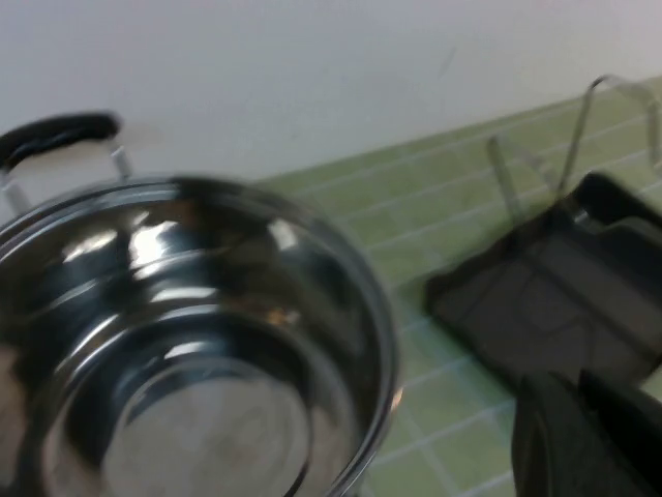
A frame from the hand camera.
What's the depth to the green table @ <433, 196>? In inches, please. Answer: Estimated at 22.4 inches.
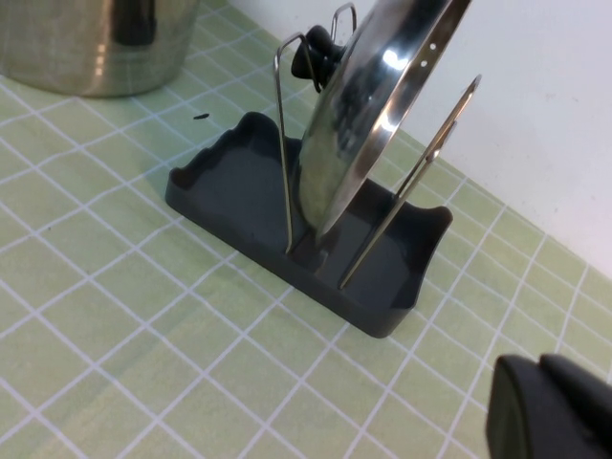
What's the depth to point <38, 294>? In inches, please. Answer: Estimated at 13.8 inches.
